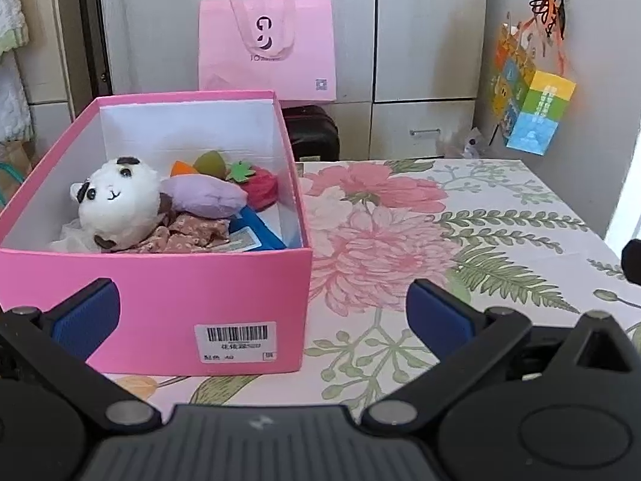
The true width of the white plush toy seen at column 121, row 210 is 7.5 centimeters.
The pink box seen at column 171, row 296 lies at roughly 24.9 centimeters from the camera.
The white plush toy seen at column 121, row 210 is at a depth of 33.6 centimeters.
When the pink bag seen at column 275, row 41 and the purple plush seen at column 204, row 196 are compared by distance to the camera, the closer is the purple plush.
